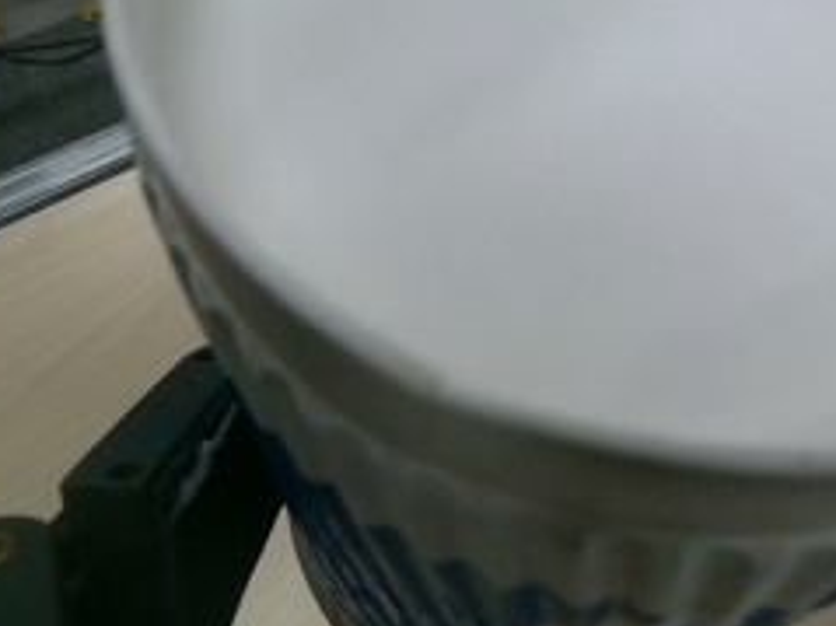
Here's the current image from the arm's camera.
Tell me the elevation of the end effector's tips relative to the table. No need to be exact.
I'd estimate 0.28 meters.
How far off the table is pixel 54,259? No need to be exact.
It's 0.00 meters up.
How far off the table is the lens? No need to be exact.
It's 0.38 meters up.
